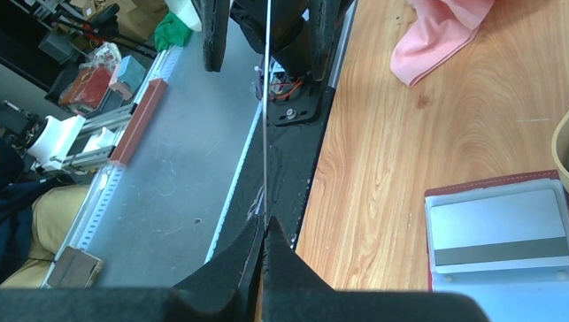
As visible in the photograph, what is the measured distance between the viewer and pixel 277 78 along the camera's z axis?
564 mm

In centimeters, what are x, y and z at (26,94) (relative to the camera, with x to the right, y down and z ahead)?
(-246.5, -64.0, 360.8)

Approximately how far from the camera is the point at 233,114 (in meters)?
0.606

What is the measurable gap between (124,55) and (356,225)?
3678 millimetres

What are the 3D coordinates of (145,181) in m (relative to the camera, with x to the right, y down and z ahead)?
(-0.245, 0.037, 0.666)

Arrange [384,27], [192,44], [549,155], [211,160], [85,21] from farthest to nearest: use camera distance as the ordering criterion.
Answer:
1. [85,21]
2. [192,44]
3. [211,160]
4. [384,27]
5. [549,155]

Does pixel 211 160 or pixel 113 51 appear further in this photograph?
pixel 113 51

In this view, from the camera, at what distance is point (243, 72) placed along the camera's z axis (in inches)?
25.80

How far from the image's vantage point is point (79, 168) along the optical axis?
0.895 m

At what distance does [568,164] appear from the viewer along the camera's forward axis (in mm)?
266

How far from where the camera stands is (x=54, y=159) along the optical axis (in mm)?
927

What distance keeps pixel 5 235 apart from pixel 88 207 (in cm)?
34.8

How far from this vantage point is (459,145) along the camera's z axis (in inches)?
13.63

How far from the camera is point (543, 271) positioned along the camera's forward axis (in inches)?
9.80

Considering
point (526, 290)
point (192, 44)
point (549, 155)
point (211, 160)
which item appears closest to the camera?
point (526, 290)

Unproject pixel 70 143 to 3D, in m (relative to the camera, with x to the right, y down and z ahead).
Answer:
(-0.540, -0.043, 0.950)

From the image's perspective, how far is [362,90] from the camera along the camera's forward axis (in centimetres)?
46.0

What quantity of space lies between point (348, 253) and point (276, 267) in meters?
0.280

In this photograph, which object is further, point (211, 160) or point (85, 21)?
point (85, 21)

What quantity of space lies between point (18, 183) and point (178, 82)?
55.2 cm

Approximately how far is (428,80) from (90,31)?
352.7 centimetres

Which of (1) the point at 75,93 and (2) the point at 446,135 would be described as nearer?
(2) the point at 446,135

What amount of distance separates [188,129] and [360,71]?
332 millimetres
